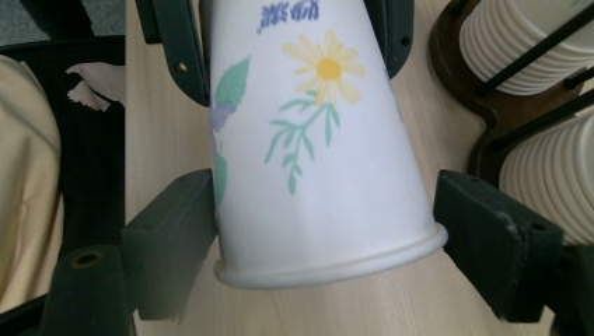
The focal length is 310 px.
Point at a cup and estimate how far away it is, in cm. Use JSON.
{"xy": [315, 140], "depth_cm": 6.6}
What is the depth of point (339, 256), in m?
0.062
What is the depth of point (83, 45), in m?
0.362
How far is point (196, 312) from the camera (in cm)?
16.7
